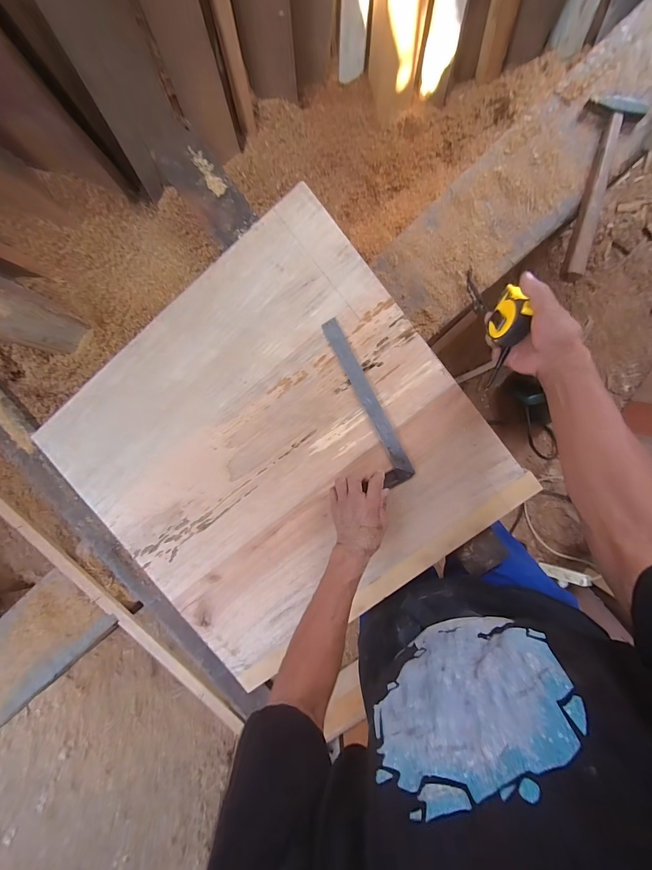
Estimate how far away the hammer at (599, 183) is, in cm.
54.2
